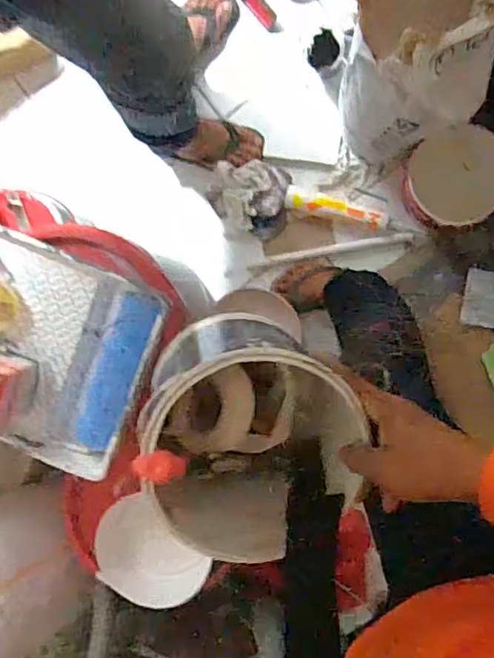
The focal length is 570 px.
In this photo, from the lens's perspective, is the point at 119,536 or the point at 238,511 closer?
the point at 238,511

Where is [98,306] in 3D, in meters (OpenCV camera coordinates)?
(-0.211, -0.033, 0.844)

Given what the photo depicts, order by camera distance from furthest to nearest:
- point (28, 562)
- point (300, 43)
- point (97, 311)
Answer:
point (300, 43)
point (28, 562)
point (97, 311)

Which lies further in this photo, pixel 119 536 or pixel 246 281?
pixel 246 281

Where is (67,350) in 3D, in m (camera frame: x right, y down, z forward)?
(-0.255, 0.031, 0.846)

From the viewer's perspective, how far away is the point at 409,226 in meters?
1.089

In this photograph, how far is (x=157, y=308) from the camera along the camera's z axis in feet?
2.579

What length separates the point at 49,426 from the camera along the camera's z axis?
2.836 feet

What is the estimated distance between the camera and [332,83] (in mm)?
1095

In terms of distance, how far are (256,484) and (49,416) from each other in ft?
1.518

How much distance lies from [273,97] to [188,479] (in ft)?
2.898

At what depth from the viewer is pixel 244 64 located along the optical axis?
113.5 cm

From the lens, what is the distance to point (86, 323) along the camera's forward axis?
0.841 m

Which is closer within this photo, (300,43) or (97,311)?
(97,311)

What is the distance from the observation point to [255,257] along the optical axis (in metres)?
1.166

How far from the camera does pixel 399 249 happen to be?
1.109m

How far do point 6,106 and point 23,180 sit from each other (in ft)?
0.507

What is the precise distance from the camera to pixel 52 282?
32.61 inches

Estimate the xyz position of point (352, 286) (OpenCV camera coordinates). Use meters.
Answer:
(0.193, -0.077, 1.029)

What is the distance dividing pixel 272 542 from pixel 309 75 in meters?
0.939

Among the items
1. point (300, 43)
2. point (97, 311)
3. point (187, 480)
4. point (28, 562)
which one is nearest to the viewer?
point (187, 480)

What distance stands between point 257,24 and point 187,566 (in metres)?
0.995

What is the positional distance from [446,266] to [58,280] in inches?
24.89
